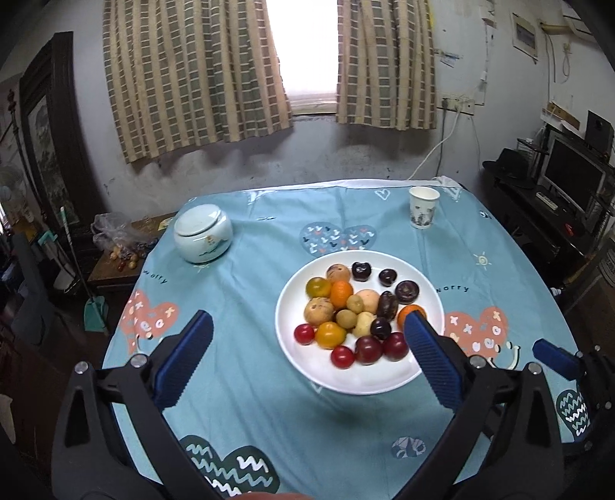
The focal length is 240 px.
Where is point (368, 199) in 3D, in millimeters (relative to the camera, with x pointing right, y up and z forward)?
(158, 116, 596)

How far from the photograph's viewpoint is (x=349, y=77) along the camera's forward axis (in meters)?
0.748

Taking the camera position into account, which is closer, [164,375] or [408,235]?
[164,375]

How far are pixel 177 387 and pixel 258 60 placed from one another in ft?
3.217

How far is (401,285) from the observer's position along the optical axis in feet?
1.190

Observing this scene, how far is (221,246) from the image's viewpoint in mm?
468

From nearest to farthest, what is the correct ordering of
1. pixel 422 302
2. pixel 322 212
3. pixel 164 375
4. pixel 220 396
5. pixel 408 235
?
1. pixel 164 375
2. pixel 220 396
3. pixel 422 302
4. pixel 408 235
5. pixel 322 212

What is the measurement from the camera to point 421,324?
0.093 metres

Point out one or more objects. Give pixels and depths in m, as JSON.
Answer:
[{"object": "mixed fruit", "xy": [356, 312], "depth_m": 0.317}, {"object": "white plate", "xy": [369, 379], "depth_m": 0.270}]

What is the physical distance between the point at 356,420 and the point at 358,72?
3.422 feet

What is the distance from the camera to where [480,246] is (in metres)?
0.428

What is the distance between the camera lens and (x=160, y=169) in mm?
1041

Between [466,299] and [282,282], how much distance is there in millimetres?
340

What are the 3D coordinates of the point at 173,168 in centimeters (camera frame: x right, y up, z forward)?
(-70.2, 39.8, 105.0)

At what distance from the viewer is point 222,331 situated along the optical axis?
13.69 inches

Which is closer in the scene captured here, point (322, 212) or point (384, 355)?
point (384, 355)

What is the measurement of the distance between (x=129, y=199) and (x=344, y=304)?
4.668ft

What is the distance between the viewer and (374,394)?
25.8 cm
